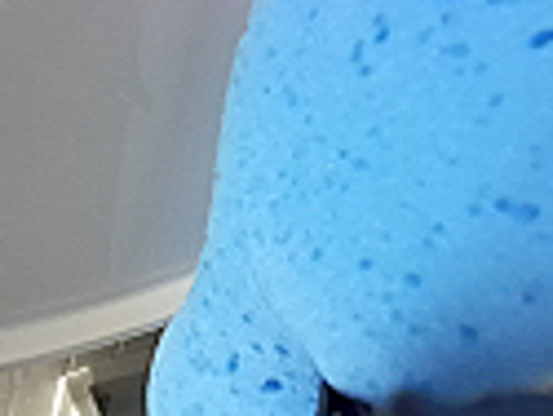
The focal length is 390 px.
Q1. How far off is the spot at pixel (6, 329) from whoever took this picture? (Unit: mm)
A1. 180 millimetres

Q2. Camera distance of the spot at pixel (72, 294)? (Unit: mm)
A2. 188 millimetres

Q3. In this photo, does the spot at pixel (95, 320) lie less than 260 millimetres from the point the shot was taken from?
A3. yes

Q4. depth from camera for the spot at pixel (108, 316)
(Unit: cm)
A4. 19.2 centimetres

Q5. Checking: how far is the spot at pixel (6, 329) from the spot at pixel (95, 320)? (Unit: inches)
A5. 1.5 inches

